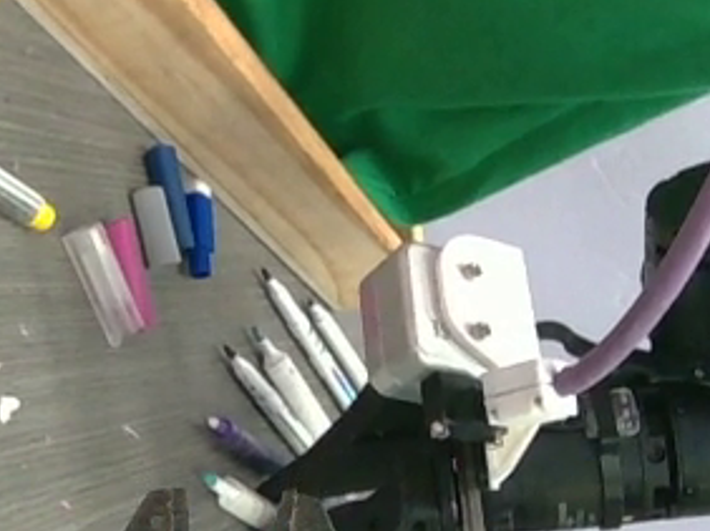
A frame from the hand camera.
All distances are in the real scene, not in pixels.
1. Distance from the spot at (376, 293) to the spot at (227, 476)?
about 0.141 metres
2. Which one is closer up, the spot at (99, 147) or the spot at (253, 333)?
the spot at (99, 147)
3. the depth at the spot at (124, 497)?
about 0.327 metres
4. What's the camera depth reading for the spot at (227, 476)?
about 0.398 metres
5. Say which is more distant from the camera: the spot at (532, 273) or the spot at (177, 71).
the spot at (532, 273)
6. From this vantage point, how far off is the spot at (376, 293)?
about 0.296 metres
